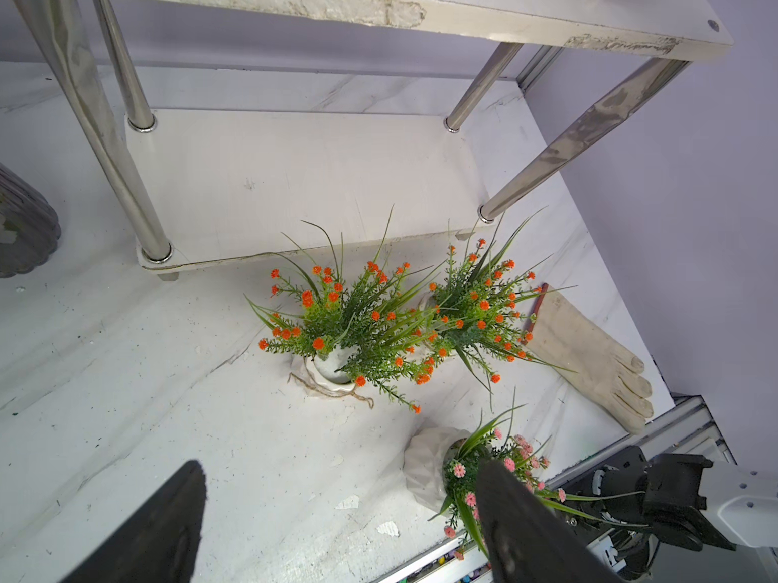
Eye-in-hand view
How much does the beige glove measure along its longest side? (in inches)
Answer:
9.6 inches or so.
distance from camera to the white pot at 427,450? (in inches)
Answer:
It's roughly 15.5 inches from the lens.
Give the depth of the beige glove relative to the camera. (in inches)
Answer:
Close to 22.5 inches.
